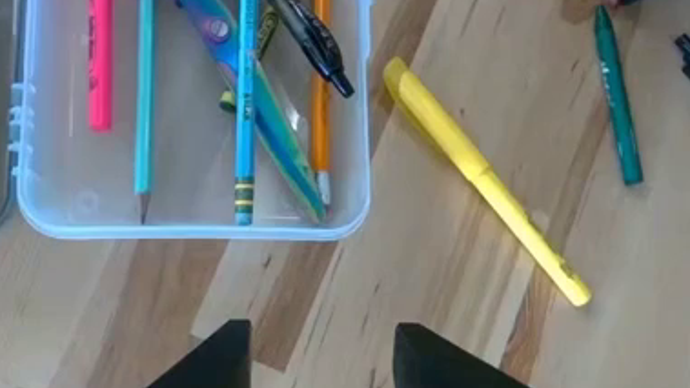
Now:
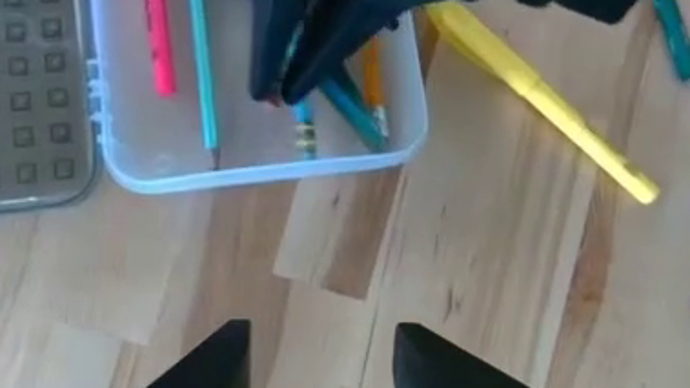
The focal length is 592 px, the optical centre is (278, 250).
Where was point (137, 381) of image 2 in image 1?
out of view
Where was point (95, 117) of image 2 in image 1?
[13, 147]
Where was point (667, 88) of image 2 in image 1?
[610, 191]
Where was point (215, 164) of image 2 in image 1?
[142, 215]
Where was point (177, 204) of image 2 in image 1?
[96, 248]
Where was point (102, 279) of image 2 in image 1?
[3, 319]
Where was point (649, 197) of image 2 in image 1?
[581, 299]
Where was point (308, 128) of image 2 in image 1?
[247, 187]
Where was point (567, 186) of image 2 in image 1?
[502, 279]
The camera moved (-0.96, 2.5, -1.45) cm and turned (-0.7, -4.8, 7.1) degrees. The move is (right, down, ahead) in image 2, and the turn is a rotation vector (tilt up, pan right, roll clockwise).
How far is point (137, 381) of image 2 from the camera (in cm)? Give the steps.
Same point in image 1: out of view, so can't triangulate
Depth by eye: about 26.1 cm
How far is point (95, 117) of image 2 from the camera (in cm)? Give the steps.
Same point in image 1: (13, 147)
Lens distortion: small
Without the rotation = (13, 147) rotated by (0.7, 4.8, -7.1) degrees = (59, 173)
Parallax in y = 173 - 117 = 56 px
Pixels from centre = 173 - 250 = -77 px
Depth = (focal length * move down - pixels from centre * move ahead) / parallax = (592 * 2.5 - (-77) * (-1.45)) / 56 = (1480 - 111.65) / 56 = 1368.35 / 56 = 24.4 cm
